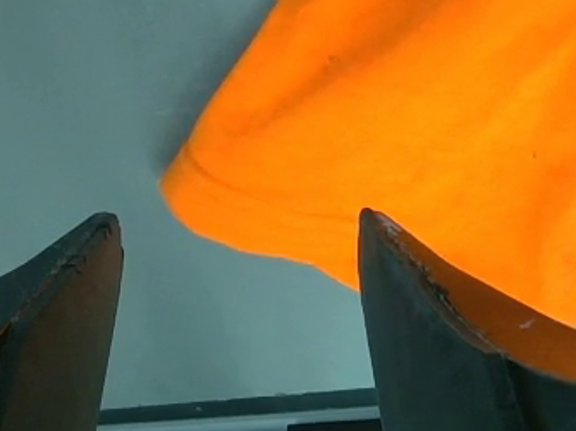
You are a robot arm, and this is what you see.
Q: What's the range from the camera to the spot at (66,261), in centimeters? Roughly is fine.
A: 11 cm
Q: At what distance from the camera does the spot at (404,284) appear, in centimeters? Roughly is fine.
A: 11 cm
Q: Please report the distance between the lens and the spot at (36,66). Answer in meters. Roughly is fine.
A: 0.23 m
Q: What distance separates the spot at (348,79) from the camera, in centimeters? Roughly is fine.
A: 21 cm
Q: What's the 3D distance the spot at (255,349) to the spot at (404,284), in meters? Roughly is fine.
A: 0.22 m
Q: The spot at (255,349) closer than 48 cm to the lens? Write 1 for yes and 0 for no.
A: 1
